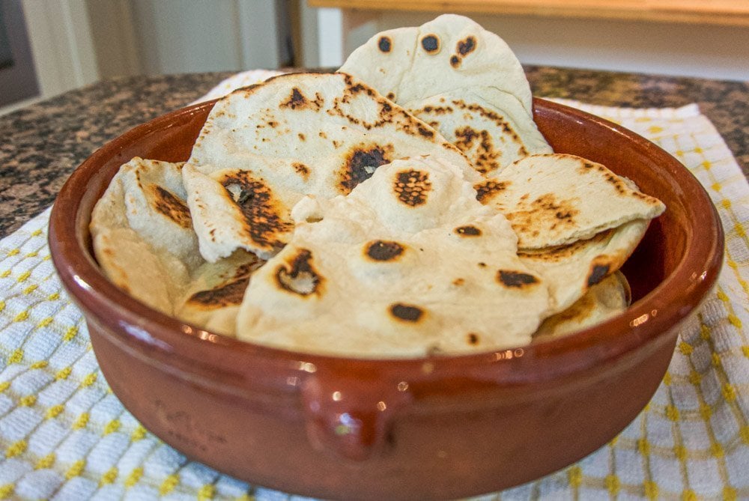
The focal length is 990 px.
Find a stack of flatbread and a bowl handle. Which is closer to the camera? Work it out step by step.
Stack of flatbread: at (379, 208), depth ≈ 47.7 cm
Bowl handle: at (351, 413), depth ≈ 32.8 cm
Comparison: 32.8 < 47.7
Closer: bowl handle
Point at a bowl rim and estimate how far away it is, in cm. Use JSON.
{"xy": [284, 365], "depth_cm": 33.6}
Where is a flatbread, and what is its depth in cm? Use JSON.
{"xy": [397, 273], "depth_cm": 41.5}
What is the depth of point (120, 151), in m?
0.489
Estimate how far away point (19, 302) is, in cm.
48.3
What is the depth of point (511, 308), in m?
0.404
